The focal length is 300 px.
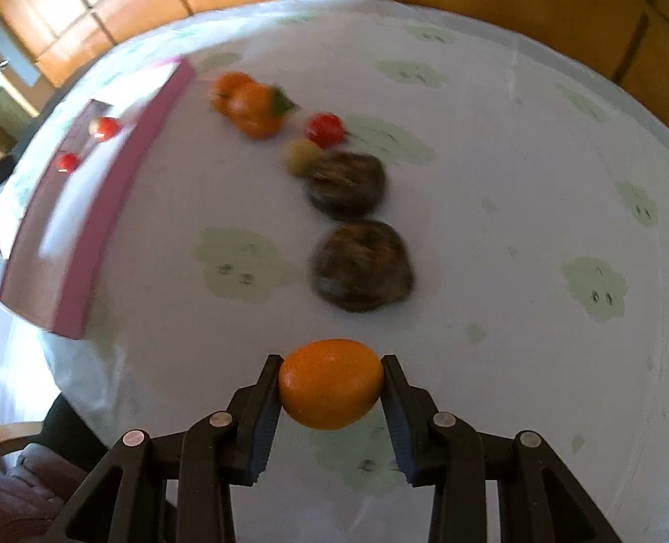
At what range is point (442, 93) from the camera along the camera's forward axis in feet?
0.66

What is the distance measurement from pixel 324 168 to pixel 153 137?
176 mm

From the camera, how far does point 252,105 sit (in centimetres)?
17.5

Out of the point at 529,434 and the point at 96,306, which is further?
the point at 96,306

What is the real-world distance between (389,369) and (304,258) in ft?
0.27

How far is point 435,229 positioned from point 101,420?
255 mm

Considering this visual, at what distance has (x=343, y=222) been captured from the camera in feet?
0.56

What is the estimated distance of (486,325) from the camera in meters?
0.14

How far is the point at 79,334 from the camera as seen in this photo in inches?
6.35

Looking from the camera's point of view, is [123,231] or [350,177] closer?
[350,177]

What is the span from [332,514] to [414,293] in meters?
0.13

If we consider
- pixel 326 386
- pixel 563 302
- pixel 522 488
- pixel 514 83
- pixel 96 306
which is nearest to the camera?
pixel 522 488

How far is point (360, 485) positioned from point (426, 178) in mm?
179

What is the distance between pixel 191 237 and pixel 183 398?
0.329 ft

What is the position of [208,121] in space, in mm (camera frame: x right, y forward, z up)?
(-107, 216, 130)

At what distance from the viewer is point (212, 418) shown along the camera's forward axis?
0.239 feet

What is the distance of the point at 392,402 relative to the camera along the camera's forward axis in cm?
9.0

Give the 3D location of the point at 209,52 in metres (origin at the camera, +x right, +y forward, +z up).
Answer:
(-0.154, 0.273, 0.276)

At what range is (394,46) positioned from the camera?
0.757 feet

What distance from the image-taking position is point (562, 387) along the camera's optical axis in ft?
0.41

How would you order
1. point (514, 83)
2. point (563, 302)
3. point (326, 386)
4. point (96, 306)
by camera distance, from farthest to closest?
point (514, 83) → point (96, 306) → point (563, 302) → point (326, 386)

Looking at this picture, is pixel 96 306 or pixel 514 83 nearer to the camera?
pixel 96 306

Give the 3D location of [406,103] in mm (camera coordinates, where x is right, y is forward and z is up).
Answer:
(55, 200, 131)
